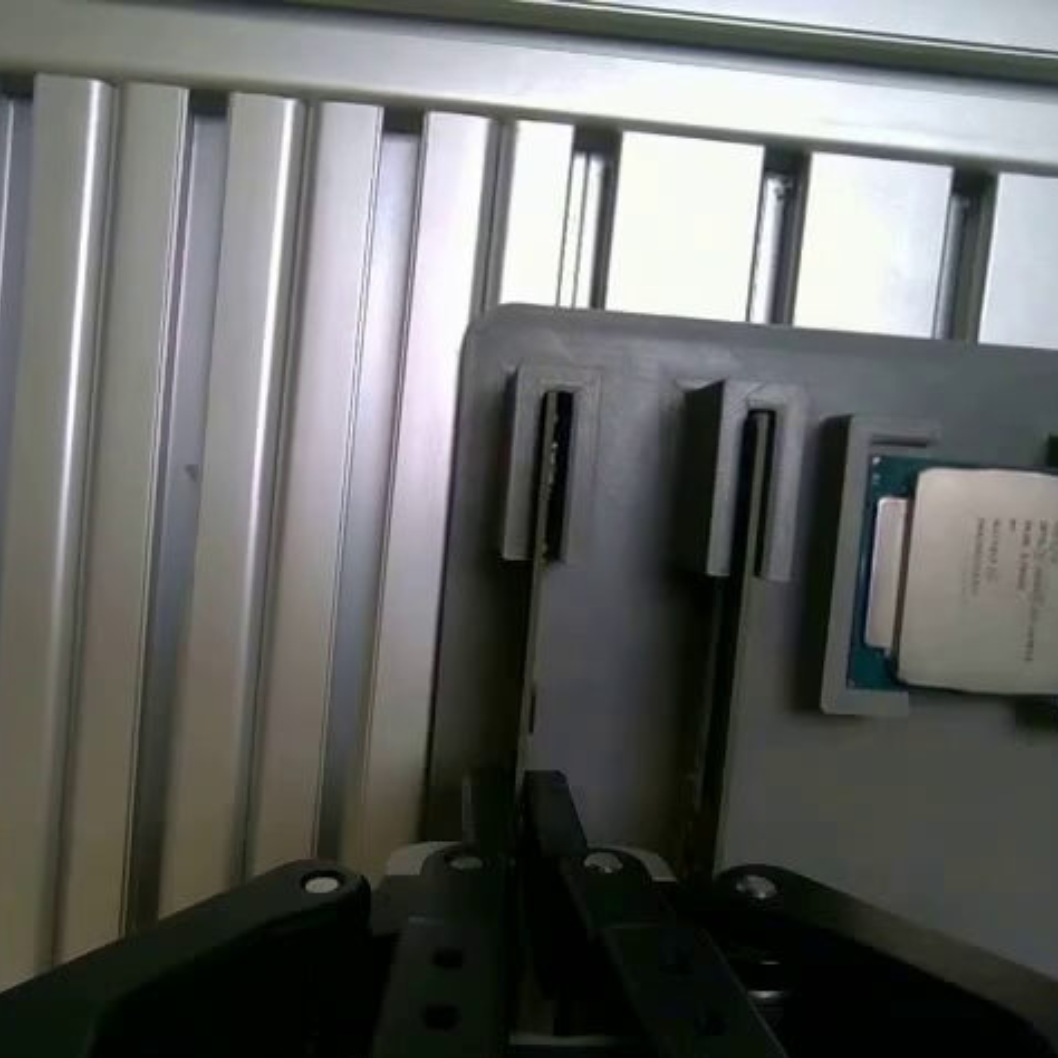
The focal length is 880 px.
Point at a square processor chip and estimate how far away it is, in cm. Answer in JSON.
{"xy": [992, 592], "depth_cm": 16.4}
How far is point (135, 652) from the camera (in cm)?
18.5
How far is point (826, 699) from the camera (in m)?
0.169
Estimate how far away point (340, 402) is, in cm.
18.3
